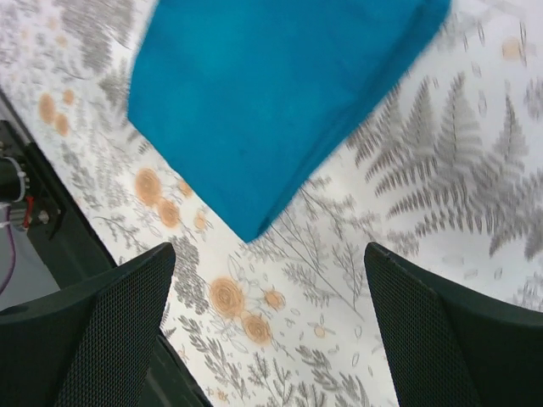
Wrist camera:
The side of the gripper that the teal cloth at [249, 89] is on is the left.
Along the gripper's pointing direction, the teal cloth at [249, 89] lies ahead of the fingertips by 157 millimetres.
